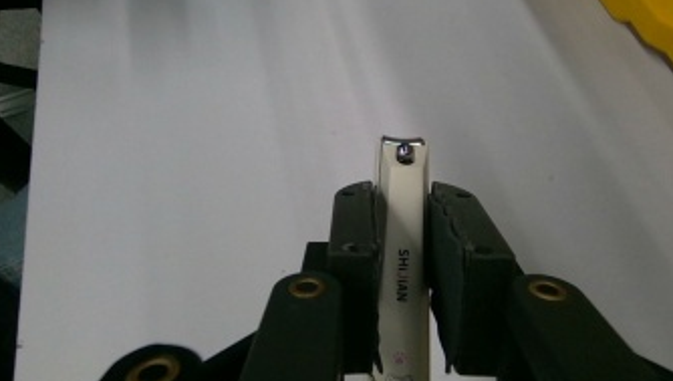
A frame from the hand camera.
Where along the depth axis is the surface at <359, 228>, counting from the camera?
8.2 centimeters
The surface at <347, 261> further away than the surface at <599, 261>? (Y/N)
N
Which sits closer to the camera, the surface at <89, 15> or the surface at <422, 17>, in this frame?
the surface at <422, 17>
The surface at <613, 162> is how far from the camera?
18.5 centimeters
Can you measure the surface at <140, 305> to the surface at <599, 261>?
20.3 centimeters
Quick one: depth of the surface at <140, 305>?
21.0 centimeters
